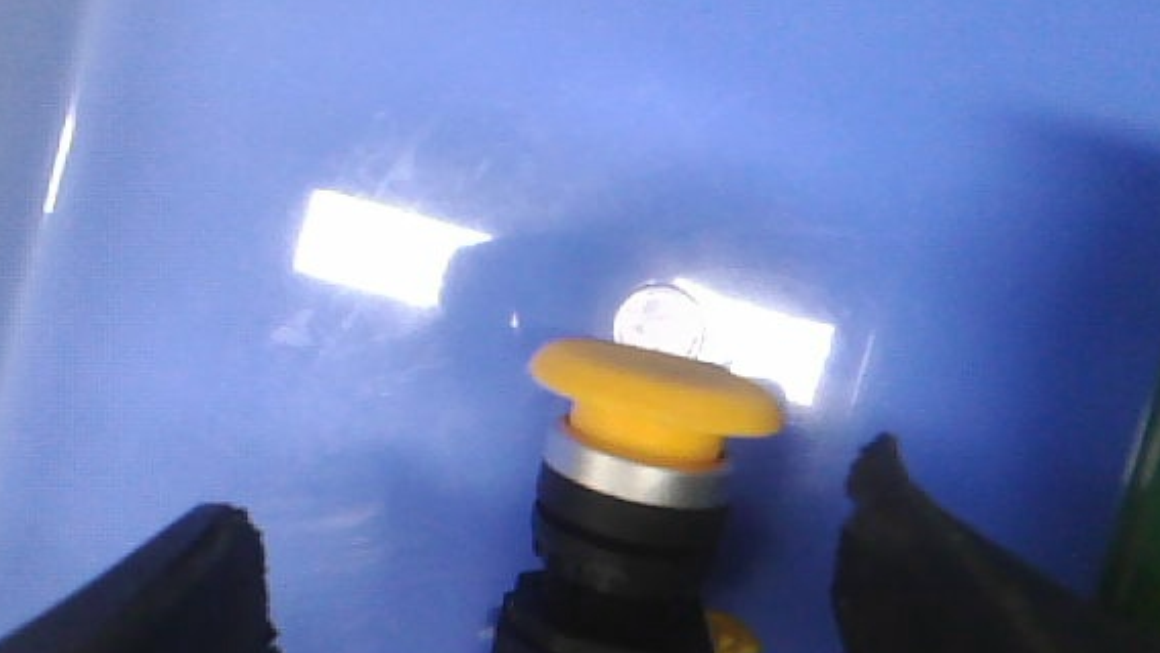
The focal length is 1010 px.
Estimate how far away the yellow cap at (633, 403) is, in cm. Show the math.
Real size ≈ 3.3 cm
Opposite edges: (537, 380), (768, 435)
Apparent size = sqrt((768 - 537)^2 + (435 - 380)^2) = 237 px
Distance = focal length * real size / apparent size = 1010 * 3.3 / 237 = 14.1 cm
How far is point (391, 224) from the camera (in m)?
0.171
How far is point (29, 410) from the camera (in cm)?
17.2
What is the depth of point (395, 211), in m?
0.171
